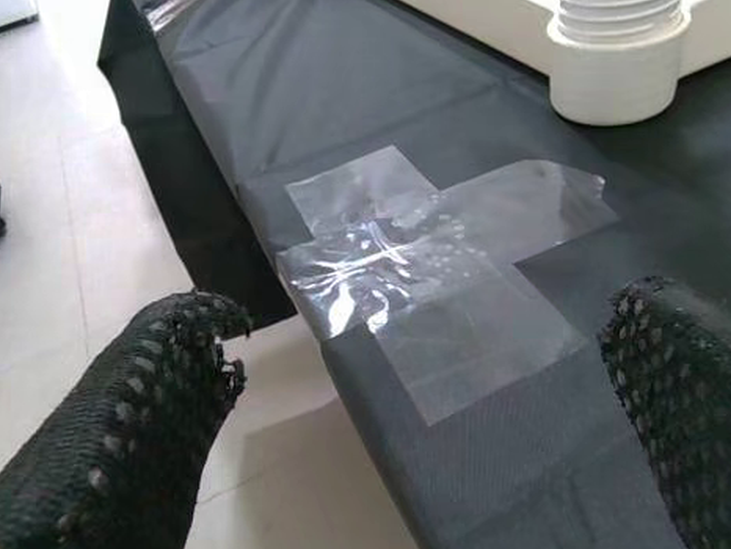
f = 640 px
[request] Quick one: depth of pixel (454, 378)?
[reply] Roughly 18.4 centimetres.
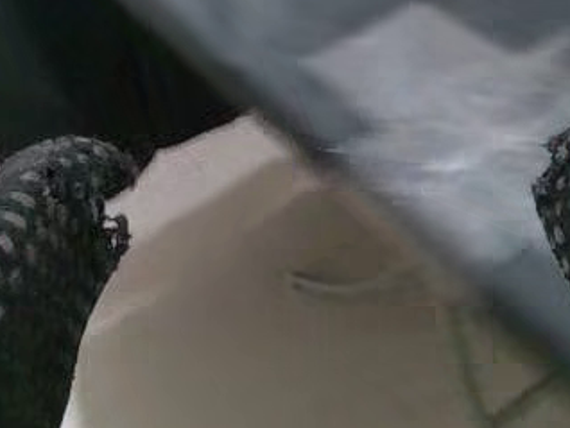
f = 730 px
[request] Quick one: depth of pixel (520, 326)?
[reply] Roughly 17.8 centimetres.
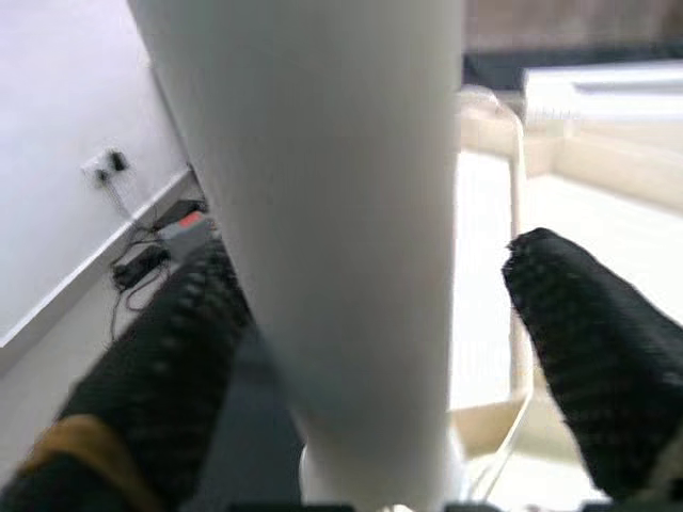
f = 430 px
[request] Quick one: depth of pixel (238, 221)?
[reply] Roughly 6.4 centimetres.
